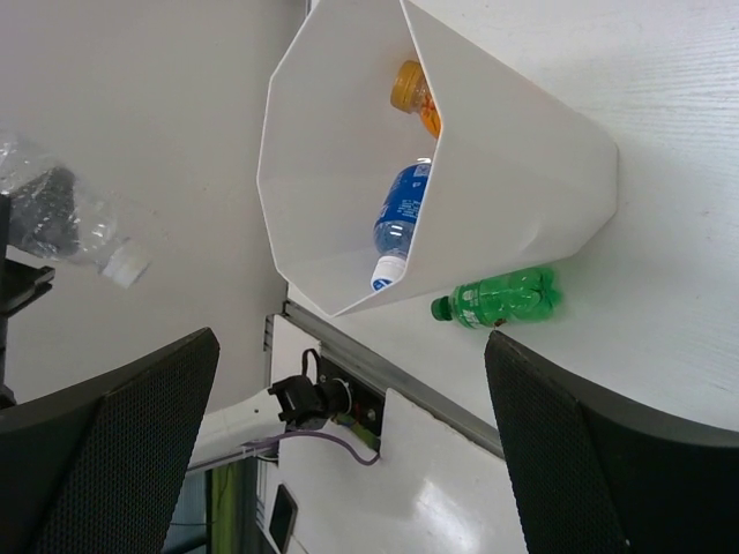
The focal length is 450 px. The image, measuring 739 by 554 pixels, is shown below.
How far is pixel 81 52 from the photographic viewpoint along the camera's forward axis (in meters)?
0.71

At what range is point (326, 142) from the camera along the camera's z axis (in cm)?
40.9

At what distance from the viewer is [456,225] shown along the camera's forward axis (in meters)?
0.28

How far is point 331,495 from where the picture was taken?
0.89m

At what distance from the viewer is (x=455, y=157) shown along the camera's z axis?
25.2 centimetres

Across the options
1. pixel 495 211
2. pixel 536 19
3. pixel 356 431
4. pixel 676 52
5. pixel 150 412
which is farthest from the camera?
pixel 356 431

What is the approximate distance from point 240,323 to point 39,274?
68.3 centimetres

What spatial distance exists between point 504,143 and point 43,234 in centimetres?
33.8

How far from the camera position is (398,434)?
711 mm

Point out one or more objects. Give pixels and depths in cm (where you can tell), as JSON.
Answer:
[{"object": "bin", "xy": [520, 173], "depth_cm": 29.9}, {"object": "held clear bottle", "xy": [64, 219]}, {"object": "green bottle", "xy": [502, 297], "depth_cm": 48.7}]

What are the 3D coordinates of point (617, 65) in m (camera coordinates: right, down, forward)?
(0.235, -0.208, 0.426)

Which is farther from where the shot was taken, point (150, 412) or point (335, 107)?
point (335, 107)

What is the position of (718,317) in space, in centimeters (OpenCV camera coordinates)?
(29.5, 2.9, 37.7)

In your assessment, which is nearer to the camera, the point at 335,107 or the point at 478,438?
the point at 335,107

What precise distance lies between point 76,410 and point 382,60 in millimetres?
358

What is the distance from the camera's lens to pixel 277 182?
40.6 centimetres

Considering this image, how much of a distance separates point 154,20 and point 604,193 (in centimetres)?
76.8

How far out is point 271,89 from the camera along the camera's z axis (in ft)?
1.23
